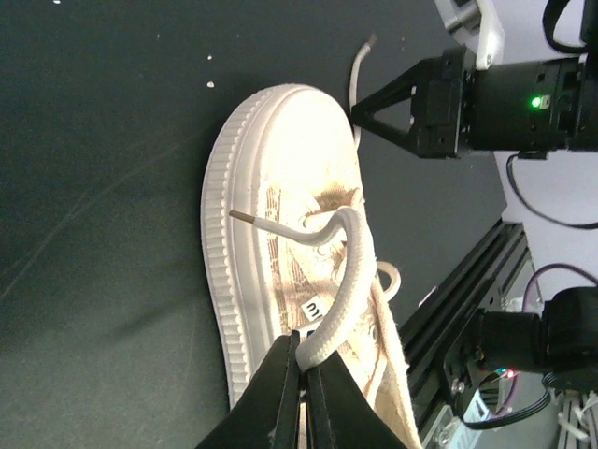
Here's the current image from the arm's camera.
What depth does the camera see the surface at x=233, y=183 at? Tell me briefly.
Approximately 7.2 in.
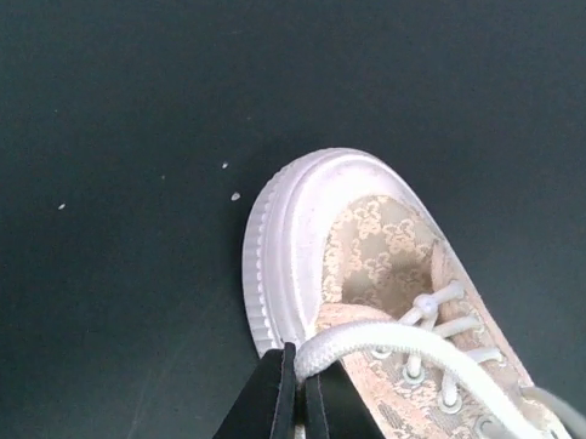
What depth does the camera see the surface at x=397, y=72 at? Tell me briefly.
Approximately 12.0 in.
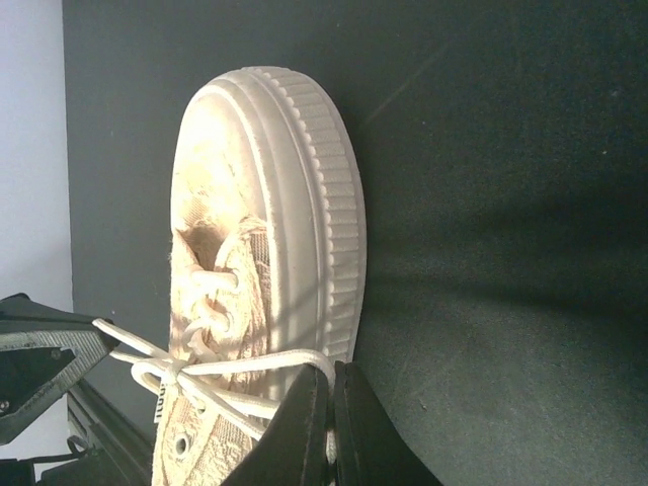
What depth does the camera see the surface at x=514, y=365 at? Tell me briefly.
Approximately 4.5 in.
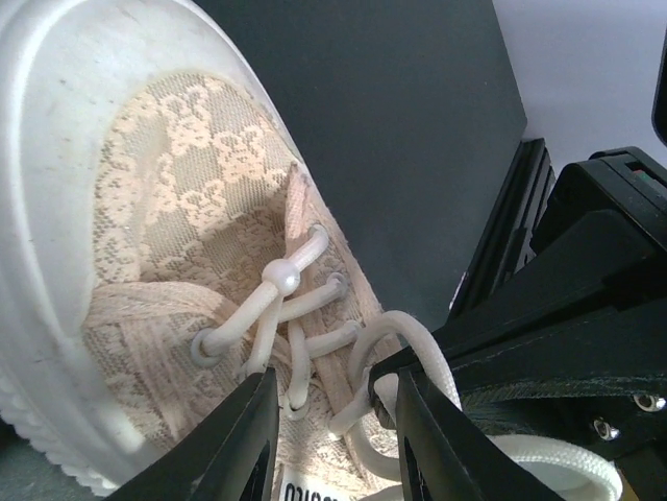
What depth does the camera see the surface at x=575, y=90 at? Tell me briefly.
Approximately 20.0 in.
